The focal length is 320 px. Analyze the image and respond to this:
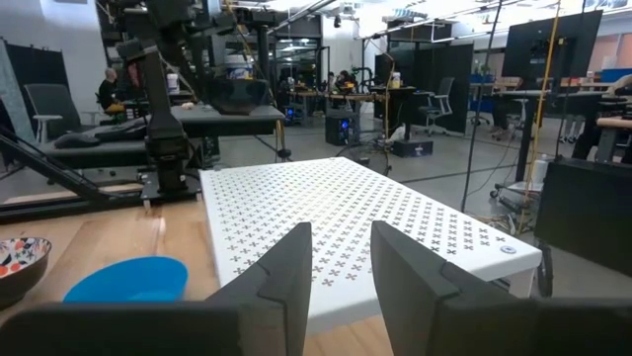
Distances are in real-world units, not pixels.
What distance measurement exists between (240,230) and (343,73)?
480.4cm

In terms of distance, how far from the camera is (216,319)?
3.5cm

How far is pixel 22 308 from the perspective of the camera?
378mm

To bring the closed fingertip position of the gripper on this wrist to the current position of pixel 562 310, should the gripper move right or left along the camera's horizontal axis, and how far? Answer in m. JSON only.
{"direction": "right", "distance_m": 0.017}

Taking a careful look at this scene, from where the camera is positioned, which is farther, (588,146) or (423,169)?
(423,169)

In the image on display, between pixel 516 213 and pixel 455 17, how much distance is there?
3826 millimetres

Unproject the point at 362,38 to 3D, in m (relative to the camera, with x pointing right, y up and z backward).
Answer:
(0.815, 2.331, -5.219)

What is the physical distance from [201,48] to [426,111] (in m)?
4.821

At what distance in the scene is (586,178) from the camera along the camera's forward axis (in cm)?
192.0

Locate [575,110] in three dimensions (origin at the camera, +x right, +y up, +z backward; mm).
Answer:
(1833, 491, -2211)

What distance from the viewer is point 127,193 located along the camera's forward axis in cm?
71.2

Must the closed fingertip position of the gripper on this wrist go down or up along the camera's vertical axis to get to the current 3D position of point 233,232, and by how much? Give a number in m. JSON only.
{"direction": "down", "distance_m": 0.024}

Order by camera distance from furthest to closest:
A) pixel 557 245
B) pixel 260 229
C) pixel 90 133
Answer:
pixel 557 245 > pixel 90 133 > pixel 260 229

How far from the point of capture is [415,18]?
5.160m

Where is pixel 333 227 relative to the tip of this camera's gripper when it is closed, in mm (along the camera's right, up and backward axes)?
(6, -21, -160)

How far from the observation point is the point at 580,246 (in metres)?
1.968

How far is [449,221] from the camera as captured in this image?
0.905 ft

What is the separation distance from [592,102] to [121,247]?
9.206 feet

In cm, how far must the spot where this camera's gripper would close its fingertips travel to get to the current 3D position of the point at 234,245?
15.0

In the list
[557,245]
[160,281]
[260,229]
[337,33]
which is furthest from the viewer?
[337,33]

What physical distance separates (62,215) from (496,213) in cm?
282.1

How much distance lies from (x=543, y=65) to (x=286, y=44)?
409.7 centimetres

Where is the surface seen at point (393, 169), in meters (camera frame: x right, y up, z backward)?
(0.942, 0.129, -3.754)

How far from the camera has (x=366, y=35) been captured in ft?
17.393

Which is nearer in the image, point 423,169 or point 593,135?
point 593,135

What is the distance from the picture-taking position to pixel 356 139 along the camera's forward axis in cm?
431.0

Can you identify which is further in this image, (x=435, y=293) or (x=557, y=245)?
(x=557, y=245)
